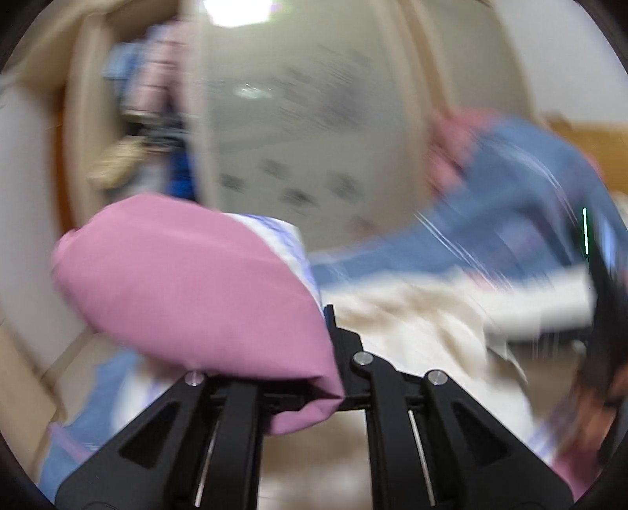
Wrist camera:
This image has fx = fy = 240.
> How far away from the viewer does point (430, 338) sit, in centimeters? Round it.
27 centimeters.
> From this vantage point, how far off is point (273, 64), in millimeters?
642 millimeters.
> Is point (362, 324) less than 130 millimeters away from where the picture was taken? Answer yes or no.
No.
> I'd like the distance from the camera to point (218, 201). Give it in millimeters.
754 millimeters.
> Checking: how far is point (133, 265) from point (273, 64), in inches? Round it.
34 inches.
